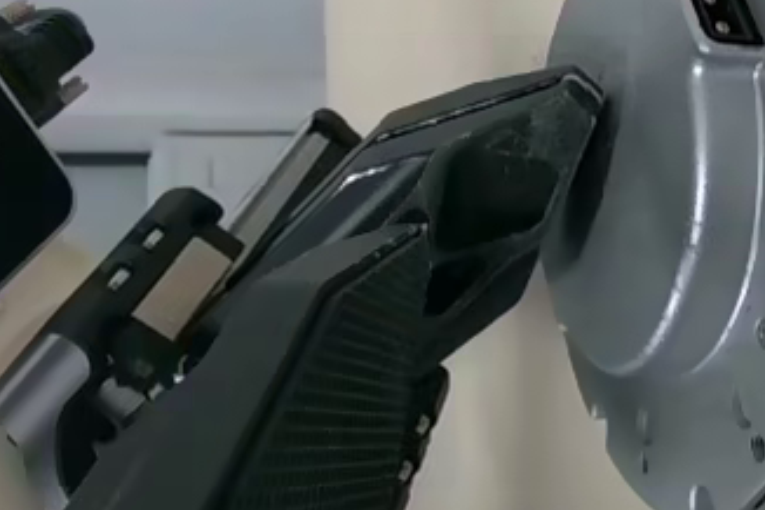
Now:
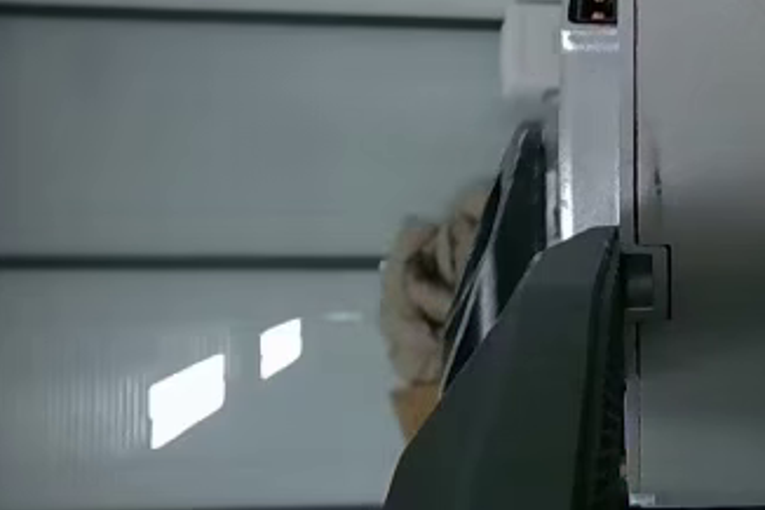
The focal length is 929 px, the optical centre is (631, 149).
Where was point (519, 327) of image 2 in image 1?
on the gripper
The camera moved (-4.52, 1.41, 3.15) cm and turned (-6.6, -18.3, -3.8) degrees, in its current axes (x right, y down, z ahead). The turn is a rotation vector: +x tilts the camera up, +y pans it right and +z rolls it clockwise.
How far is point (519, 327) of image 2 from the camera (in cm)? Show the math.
In image 1: it moves with the camera, so can't triangulate
Depth: about 7.4 cm
